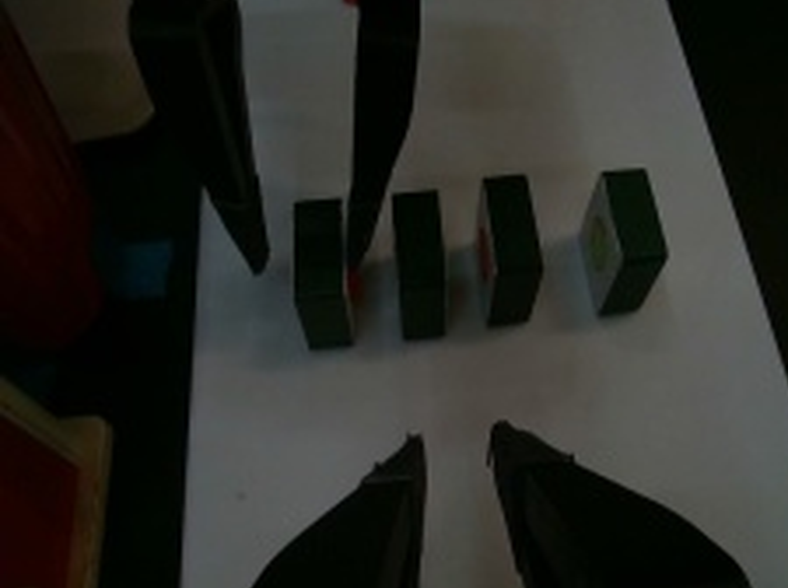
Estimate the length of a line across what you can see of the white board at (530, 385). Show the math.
Real size ≈ 24.7 cm
Opposite edges: (194, 385), (786, 385)
Size in pixels = 786 - 194 = 592 px
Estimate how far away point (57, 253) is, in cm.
19.9
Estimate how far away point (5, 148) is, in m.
0.172
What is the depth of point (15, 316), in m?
0.201
